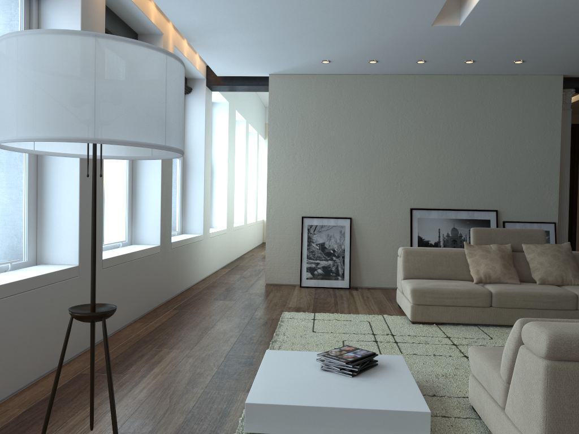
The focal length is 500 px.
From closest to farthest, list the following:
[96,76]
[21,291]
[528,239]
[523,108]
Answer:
[96,76] < [21,291] < [528,239] < [523,108]

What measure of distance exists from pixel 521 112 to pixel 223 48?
4.10m

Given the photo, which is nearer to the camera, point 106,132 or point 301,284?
point 106,132

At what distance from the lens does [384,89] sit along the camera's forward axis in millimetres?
6990

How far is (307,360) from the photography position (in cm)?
314

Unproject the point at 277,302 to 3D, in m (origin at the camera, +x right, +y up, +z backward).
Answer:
(-0.14, -1.01, -5.93)

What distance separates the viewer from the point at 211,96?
780 cm

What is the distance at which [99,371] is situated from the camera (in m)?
3.41

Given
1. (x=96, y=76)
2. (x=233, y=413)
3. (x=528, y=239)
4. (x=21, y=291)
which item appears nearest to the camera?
(x=96, y=76)

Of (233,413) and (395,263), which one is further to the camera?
(395,263)

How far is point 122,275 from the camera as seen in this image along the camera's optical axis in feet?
14.9

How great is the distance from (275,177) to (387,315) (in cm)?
277

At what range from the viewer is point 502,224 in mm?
6911

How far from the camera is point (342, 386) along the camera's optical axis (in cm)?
271

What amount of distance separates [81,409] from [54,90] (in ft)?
6.26

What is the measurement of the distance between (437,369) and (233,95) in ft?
23.9

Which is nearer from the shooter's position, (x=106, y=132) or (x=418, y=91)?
(x=106, y=132)

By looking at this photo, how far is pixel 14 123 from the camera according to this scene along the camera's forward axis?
1685mm

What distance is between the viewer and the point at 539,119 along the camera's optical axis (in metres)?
6.85

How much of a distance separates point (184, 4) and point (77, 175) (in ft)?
6.59

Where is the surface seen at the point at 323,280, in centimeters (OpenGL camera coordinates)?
(47, -87, -696)

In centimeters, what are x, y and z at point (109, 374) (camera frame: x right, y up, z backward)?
(-69, -61, -194)

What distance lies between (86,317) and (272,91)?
18.5ft
